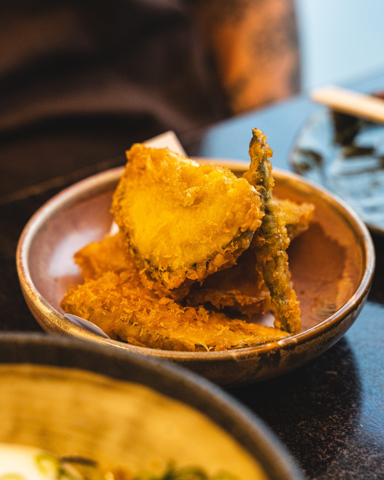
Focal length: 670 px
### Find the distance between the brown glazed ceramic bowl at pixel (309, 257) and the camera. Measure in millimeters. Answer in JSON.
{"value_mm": 336}

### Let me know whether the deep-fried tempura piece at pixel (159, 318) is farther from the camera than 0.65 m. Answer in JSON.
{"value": false}

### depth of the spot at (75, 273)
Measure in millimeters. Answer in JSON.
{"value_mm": 328}

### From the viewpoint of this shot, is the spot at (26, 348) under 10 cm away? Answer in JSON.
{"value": false}

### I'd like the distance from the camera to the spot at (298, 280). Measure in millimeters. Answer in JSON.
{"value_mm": 326}

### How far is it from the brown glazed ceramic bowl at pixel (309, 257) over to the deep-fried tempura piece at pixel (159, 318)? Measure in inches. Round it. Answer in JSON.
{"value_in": 4}

